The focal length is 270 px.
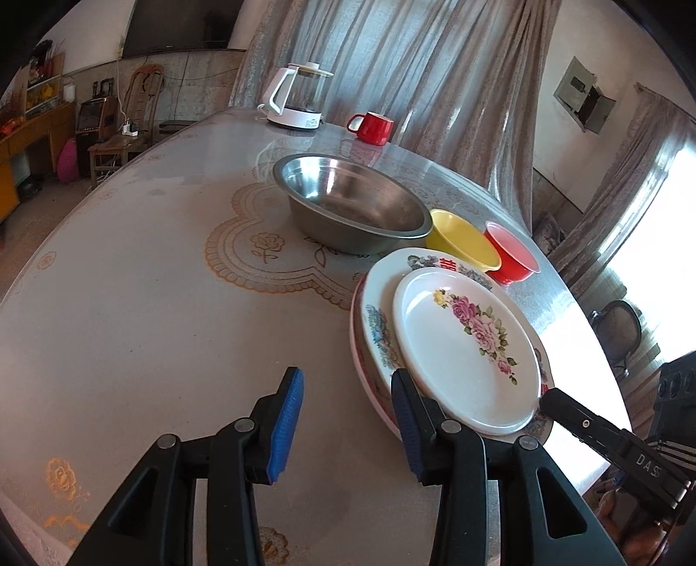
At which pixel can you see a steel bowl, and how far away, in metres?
(352, 209), 0.308 metres

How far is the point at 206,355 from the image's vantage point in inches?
5.89

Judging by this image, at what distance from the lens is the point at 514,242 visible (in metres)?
0.384

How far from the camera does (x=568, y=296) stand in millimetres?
504

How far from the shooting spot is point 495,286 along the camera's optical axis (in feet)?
0.828

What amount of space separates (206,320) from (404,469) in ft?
0.534

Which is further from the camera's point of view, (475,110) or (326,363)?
(475,110)

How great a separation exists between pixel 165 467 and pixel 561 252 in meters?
2.800

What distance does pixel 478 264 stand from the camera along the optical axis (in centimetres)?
27.5

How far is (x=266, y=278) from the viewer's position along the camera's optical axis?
0.679ft

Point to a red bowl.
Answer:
[511,255]

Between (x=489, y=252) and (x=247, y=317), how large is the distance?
0.314 m

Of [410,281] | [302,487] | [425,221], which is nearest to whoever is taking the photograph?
[302,487]

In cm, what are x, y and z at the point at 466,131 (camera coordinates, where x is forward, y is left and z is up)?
(142.4, -83.3, 118.8)

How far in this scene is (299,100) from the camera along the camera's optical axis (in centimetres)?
48.5

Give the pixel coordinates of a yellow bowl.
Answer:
(460,243)

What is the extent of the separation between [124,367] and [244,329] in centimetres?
8.9

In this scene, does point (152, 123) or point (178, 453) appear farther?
point (152, 123)

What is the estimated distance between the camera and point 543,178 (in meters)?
1.875

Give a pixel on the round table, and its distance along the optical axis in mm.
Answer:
[130,304], 146 mm

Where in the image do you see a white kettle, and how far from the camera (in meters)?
(298, 102), 0.486 meters

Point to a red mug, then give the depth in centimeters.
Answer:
(372,126), 60.9 centimeters

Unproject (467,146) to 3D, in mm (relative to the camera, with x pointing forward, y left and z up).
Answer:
(1468, -837, 1083)
